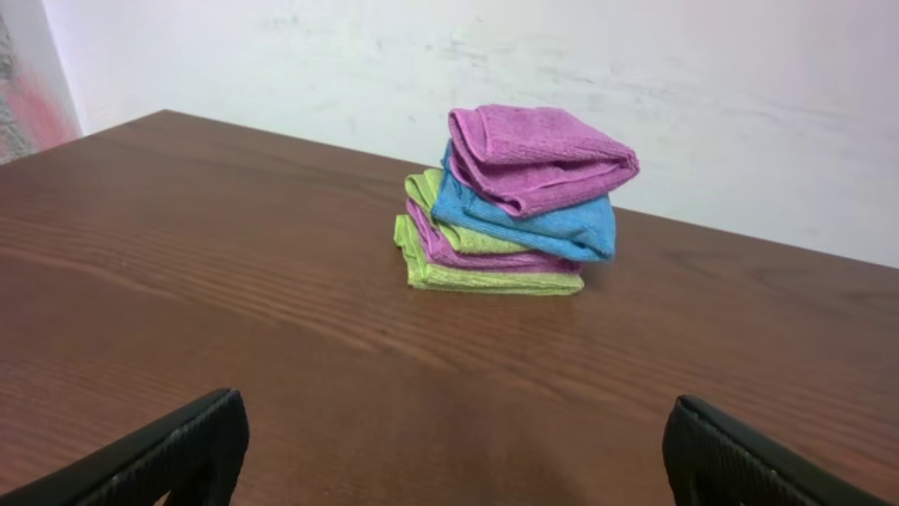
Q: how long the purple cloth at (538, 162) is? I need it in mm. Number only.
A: 158
